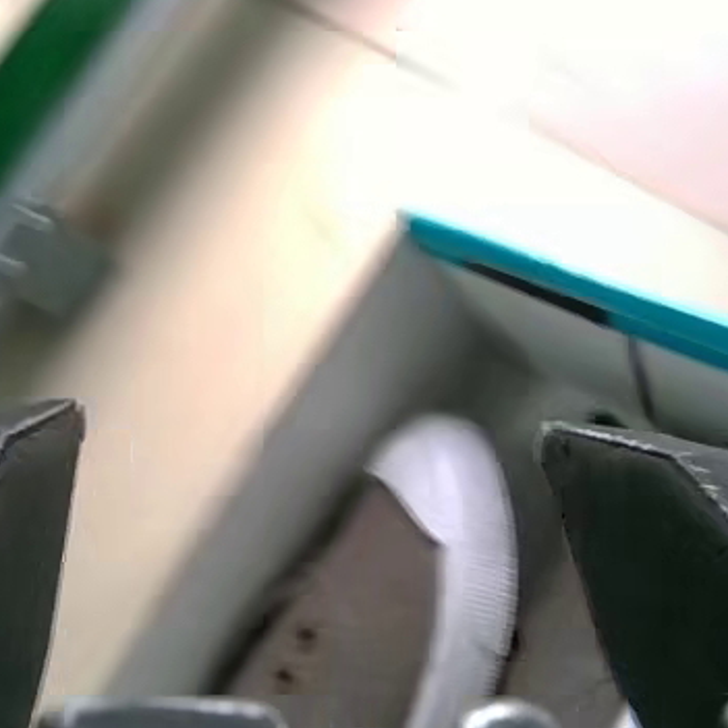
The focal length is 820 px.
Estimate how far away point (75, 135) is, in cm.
37.0
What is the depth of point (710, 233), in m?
0.258
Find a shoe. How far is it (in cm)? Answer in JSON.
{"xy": [390, 633], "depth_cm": 22.1}
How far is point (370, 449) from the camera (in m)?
0.270
